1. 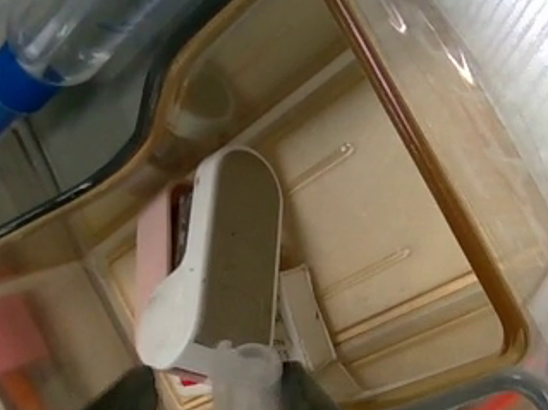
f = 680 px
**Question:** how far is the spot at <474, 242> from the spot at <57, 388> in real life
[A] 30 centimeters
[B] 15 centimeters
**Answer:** B

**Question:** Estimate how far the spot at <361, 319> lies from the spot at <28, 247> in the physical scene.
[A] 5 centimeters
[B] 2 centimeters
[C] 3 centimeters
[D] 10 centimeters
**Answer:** D

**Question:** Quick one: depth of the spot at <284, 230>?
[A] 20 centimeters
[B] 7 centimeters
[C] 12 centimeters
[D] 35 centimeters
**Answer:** A

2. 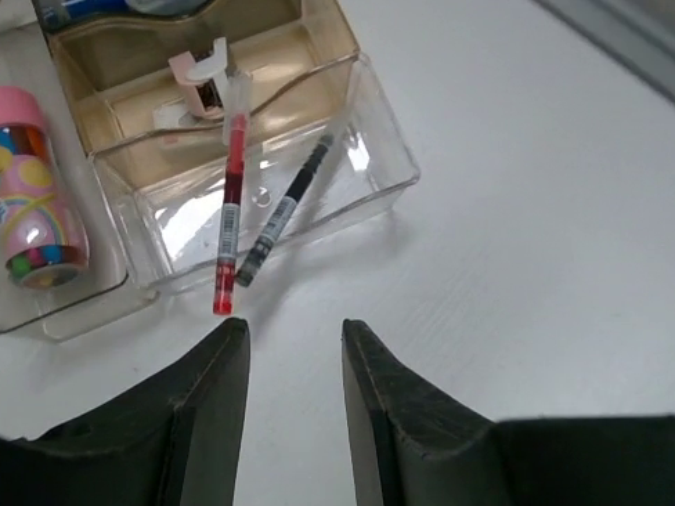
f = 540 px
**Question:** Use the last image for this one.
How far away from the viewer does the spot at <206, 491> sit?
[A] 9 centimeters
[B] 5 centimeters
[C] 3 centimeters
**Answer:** A

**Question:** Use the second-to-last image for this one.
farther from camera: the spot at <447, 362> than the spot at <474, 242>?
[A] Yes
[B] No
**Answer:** A

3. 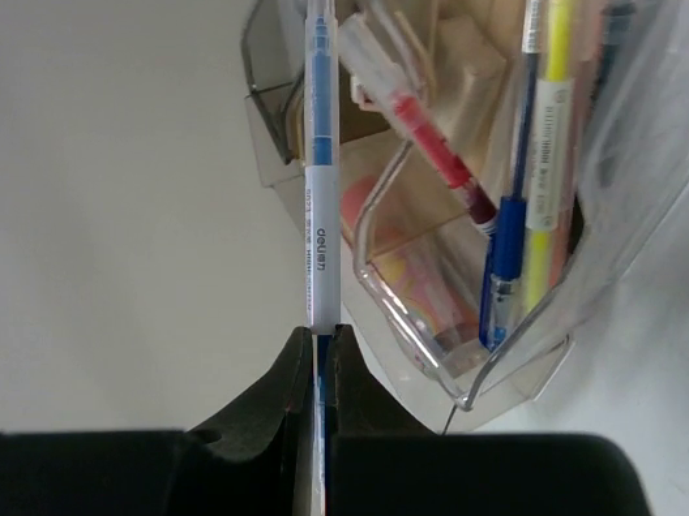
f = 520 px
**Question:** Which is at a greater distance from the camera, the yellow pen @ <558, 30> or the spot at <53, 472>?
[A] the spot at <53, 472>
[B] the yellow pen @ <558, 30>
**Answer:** B

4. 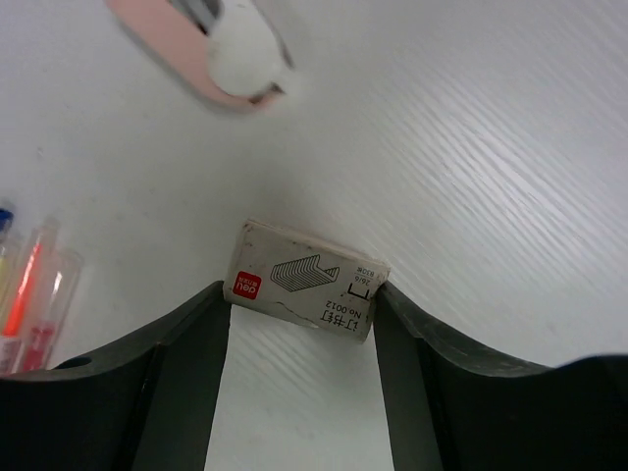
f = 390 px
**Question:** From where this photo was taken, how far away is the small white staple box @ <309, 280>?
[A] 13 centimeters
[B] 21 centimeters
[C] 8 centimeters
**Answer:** A

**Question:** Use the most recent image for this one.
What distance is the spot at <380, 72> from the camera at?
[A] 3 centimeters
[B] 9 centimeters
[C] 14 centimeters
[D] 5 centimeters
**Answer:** C

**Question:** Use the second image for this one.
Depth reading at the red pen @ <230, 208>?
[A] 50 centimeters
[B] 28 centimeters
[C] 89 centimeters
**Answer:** B

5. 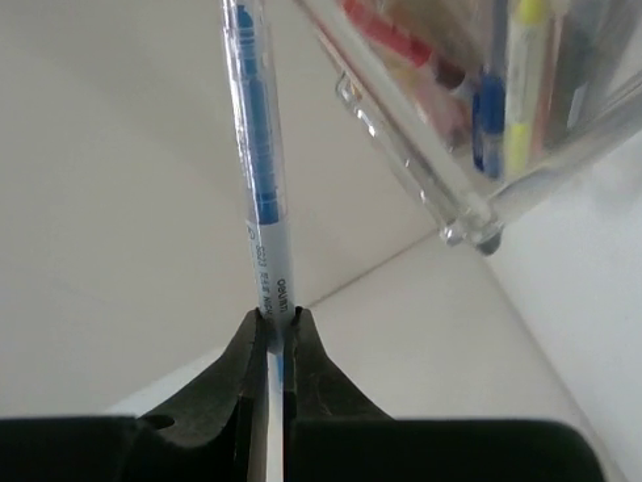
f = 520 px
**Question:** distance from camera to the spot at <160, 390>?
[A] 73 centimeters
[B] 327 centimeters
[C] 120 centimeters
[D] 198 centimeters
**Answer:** C

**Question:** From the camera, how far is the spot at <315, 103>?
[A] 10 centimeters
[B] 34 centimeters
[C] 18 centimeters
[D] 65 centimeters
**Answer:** D

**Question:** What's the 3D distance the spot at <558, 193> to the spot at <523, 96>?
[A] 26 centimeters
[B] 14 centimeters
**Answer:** B

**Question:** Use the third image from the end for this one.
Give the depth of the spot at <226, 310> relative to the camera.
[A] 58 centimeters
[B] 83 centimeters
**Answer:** A

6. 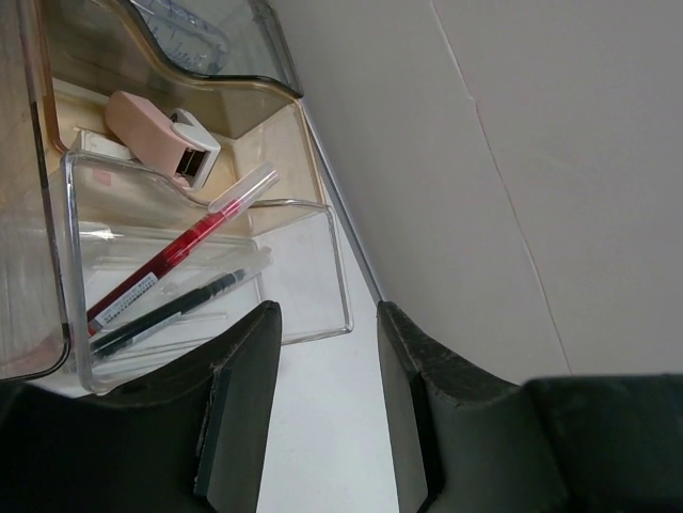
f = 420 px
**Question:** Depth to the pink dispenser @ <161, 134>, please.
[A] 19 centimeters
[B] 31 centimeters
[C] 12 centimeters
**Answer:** A

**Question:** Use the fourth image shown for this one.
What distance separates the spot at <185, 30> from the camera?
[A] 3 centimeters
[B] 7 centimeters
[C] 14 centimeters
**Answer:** C

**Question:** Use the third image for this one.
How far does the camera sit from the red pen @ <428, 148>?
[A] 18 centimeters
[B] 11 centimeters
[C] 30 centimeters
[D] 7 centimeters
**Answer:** A

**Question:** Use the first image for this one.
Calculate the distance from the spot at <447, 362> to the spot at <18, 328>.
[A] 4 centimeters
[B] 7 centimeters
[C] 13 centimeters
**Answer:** C

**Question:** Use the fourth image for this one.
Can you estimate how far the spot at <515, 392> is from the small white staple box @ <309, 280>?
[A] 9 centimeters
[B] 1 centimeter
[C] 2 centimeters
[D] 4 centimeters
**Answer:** A

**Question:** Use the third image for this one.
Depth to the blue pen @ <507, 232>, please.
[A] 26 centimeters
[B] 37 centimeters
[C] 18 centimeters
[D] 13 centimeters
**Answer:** C

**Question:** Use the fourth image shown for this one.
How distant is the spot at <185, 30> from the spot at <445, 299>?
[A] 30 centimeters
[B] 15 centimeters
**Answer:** B

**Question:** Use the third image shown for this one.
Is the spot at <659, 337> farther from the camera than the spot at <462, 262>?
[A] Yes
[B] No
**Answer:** B

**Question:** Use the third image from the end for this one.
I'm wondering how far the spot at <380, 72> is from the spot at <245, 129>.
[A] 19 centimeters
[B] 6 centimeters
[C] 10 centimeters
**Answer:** B

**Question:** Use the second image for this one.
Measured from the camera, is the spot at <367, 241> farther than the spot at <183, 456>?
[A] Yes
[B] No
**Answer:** A

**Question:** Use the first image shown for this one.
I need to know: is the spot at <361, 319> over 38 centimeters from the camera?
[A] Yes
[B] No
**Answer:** B

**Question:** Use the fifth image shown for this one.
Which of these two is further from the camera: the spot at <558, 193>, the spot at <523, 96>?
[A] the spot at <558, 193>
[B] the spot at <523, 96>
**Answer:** A

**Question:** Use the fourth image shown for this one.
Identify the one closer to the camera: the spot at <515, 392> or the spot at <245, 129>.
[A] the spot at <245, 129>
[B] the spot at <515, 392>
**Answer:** B

